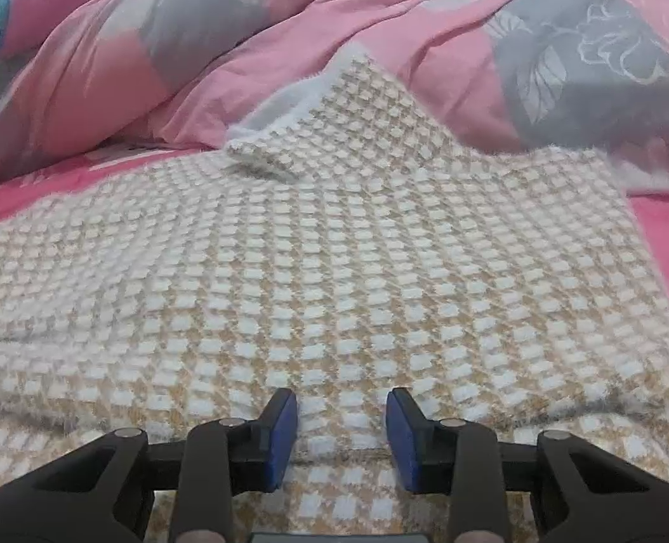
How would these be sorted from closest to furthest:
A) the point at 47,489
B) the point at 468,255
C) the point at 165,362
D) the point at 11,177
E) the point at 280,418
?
1. the point at 47,489
2. the point at 280,418
3. the point at 165,362
4. the point at 468,255
5. the point at 11,177

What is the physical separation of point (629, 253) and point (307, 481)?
0.562ft

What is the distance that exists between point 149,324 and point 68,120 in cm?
38.1

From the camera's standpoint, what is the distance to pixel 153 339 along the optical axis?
0.175 metres

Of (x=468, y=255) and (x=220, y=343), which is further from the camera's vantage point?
(x=468, y=255)

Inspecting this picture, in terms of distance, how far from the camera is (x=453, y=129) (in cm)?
31.5

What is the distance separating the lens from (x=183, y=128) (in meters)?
0.450

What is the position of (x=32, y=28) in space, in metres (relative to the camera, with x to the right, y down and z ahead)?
(-0.319, -0.262, 0.379)

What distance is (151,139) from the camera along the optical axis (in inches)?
19.09

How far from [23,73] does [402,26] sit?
386 millimetres

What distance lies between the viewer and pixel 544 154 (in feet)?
0.924

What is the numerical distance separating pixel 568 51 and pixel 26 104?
0.510 meters

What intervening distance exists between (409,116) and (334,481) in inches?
9.74

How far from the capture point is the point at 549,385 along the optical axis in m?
0.140

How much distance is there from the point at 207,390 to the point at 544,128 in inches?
10.82

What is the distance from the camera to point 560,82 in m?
0.289

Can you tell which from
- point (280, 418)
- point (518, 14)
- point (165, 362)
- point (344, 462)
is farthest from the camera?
point (518, 14)

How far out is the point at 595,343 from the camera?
14.9cm

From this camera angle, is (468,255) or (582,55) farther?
(582,55)

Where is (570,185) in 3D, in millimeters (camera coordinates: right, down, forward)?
(135, -51, 245)

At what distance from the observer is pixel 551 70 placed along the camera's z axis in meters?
0.295

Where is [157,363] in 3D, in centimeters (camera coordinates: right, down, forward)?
(-6.5, 3.3, 16.3)

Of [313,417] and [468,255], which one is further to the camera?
[468,255]
